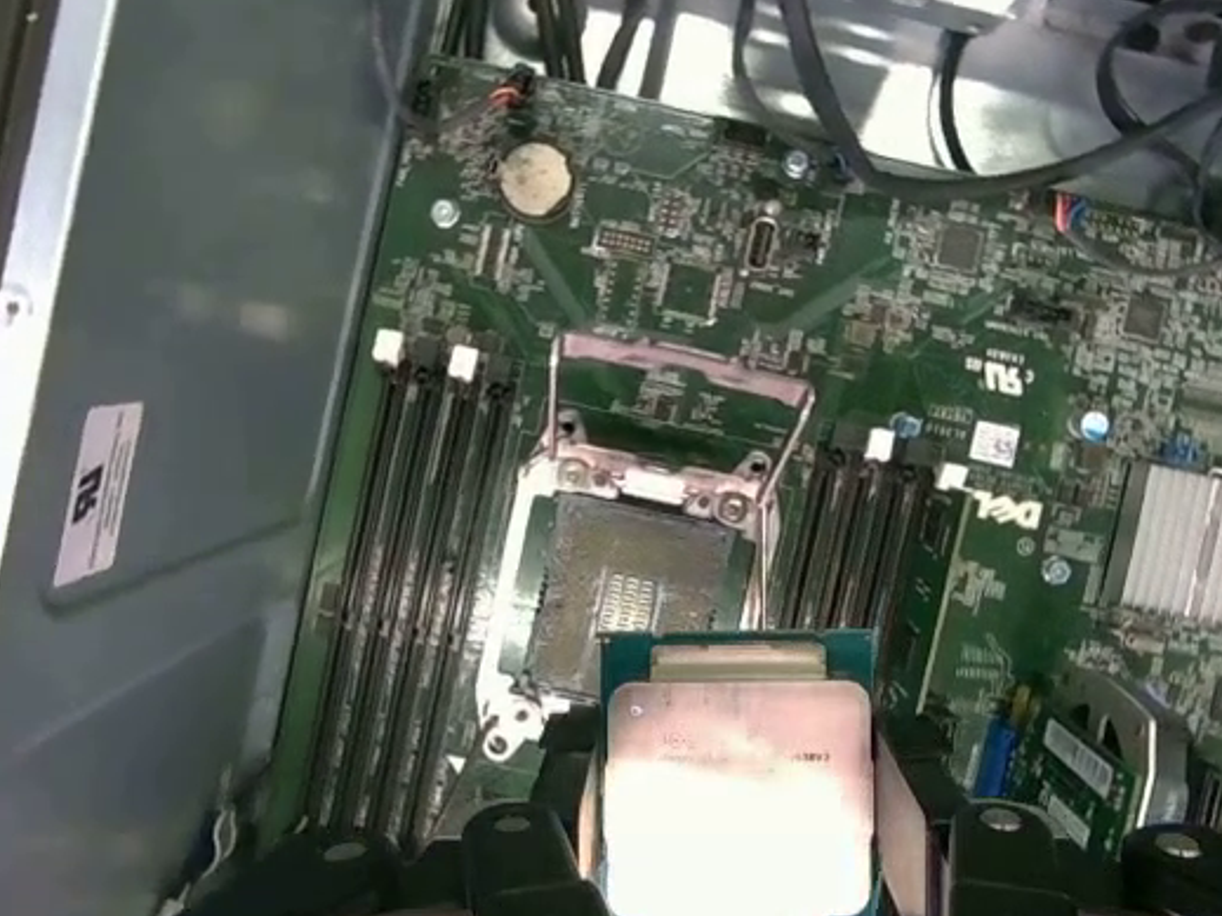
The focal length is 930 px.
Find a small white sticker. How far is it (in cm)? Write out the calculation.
Location: (111, 429)
Edges: (80, 578), (115, 405)
Size in the image = sqrt((115 - 80)^2 + (578 - 405)^2) = 177 px
Physical size ≈ 3.0 cm
Distance = focal length * physical size / size in the image = 930 * 3.0 / 177 = 15.8 cm
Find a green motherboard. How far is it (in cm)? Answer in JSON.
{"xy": [1015, 399], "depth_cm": 27.4}
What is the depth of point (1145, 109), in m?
0.287
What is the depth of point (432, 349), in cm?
25.0
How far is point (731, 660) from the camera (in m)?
0.149
